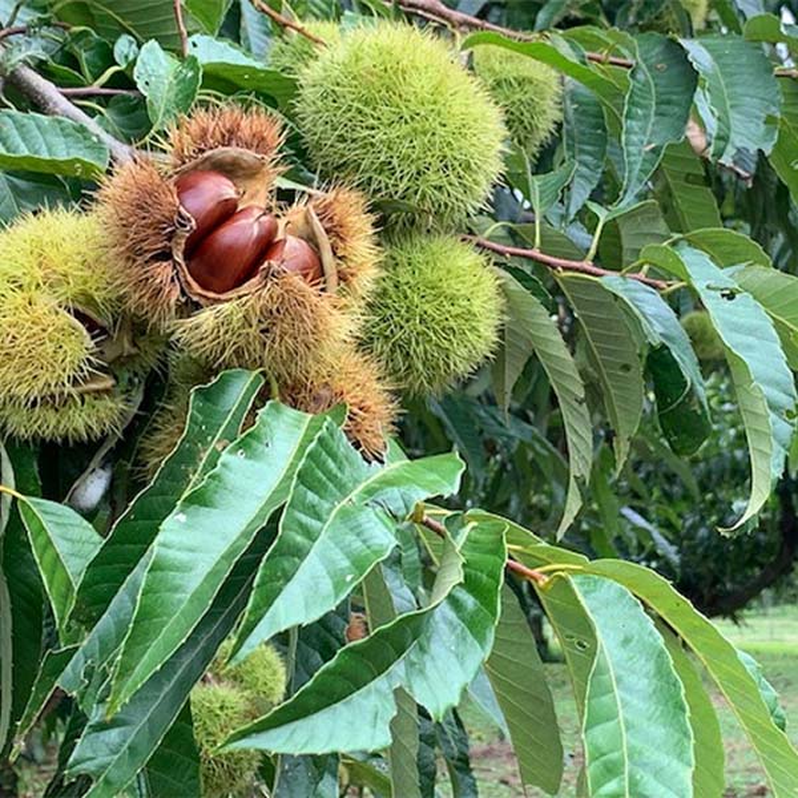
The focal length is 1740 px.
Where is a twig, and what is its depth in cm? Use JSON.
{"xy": [561, 262], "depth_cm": 68.8}
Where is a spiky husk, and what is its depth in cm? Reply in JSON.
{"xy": [400, 121], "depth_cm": 63.1}
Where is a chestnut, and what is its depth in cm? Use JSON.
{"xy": [233, 250], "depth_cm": 56.2}
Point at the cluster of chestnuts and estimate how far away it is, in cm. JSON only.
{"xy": [236, 236], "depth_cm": 56.2}
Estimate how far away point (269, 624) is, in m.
0.441
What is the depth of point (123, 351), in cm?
57.8
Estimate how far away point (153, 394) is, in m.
0.603
